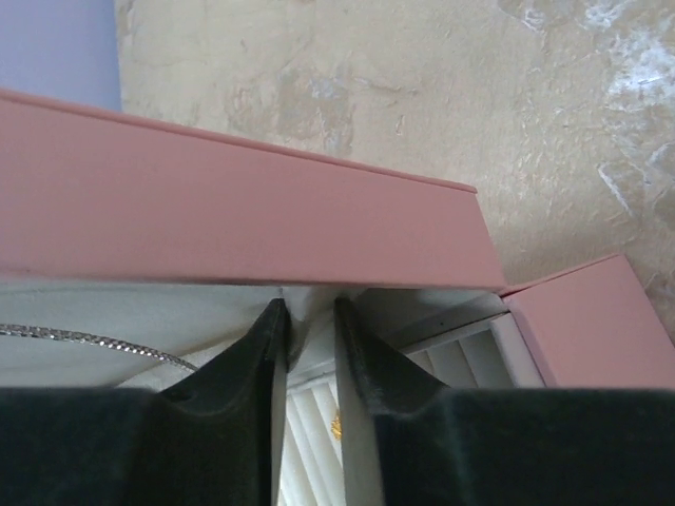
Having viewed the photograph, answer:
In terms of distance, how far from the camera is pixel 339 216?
0.326ft

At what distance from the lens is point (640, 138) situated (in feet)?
0.509

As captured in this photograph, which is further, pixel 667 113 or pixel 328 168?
pixel 667 113

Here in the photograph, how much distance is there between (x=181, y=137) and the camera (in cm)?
8.6

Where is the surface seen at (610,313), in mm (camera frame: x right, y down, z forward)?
(82, 18, 141)

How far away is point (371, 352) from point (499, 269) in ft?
0.143

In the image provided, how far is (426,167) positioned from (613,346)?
11.6 centimetres

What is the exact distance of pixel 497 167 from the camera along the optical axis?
0.635 feet

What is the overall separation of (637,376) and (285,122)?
23.6 centimetres

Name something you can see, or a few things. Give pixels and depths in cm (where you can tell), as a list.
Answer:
- pink box (178, 211): 8.1 cm
- hoop (20, 332)

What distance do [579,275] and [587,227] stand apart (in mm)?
39

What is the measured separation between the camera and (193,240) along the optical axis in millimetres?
80

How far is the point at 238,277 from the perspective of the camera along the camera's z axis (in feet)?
0.271

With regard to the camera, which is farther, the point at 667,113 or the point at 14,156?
the point at 667,113

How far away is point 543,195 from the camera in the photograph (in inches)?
7.14

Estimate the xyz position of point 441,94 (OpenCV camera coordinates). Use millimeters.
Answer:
(46, -71, 209)

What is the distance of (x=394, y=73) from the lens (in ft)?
0.745
